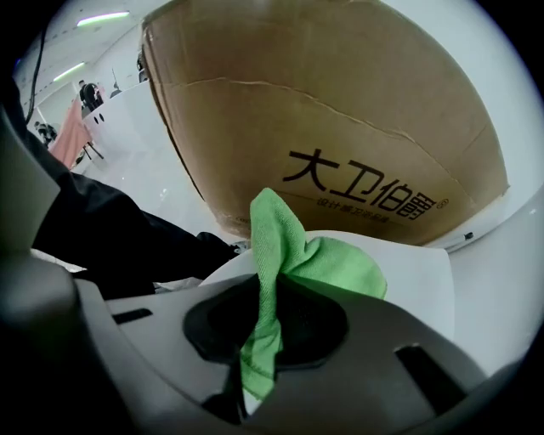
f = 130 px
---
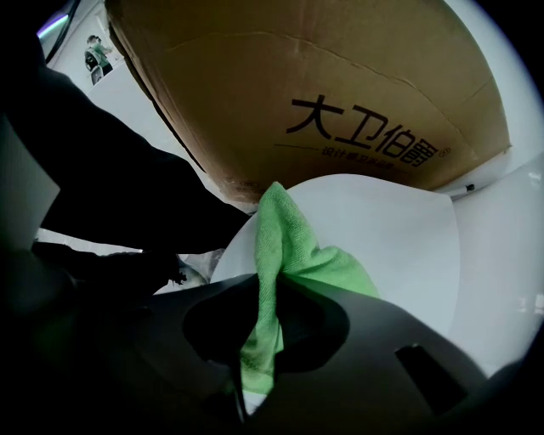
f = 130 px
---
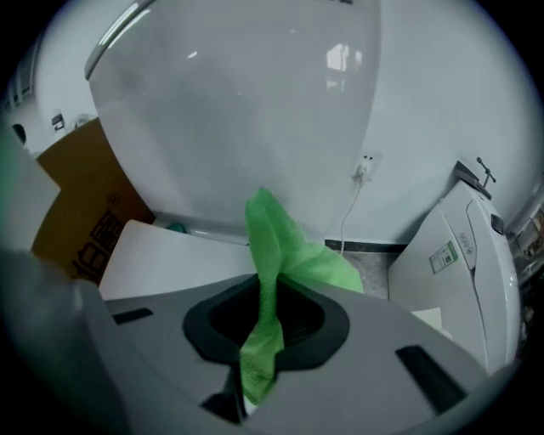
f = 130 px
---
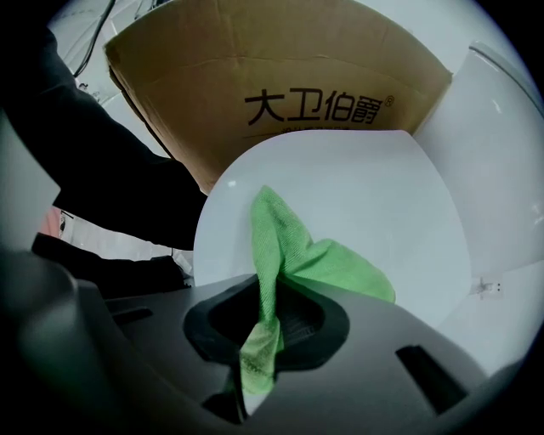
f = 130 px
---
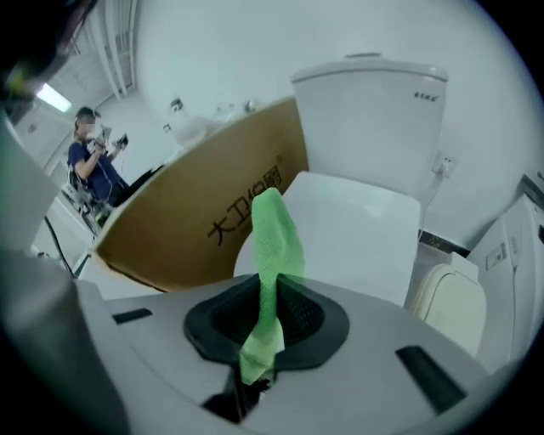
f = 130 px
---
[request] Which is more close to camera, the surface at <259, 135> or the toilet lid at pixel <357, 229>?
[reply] toilet lid at pixel <357, 229>
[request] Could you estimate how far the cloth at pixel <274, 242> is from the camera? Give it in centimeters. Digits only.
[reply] 10.8
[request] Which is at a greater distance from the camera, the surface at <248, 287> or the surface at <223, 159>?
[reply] surface at <223, 159>
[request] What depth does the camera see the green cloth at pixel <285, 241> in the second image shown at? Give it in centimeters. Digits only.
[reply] 11.2
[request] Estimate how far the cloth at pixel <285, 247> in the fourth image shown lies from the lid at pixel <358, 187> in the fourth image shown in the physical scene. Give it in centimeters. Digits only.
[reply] 12.5
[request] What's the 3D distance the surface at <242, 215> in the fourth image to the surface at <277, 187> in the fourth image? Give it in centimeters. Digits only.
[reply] 5.6
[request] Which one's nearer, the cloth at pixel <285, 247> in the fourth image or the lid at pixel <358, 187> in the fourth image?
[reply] cloth
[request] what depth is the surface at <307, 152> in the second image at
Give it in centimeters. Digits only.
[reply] 23.7
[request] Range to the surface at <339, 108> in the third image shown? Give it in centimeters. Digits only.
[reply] 7.2
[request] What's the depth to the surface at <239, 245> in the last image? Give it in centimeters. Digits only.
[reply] 44.0
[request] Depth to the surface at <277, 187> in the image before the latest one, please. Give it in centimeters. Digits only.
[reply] 15.5
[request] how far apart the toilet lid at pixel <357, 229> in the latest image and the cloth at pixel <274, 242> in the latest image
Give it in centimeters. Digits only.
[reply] 22.1
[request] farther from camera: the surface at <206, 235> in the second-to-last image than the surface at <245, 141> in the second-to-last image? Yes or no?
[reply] no
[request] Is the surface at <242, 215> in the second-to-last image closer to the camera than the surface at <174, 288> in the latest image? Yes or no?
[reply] yes
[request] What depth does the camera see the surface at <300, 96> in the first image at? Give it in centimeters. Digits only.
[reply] 11.4
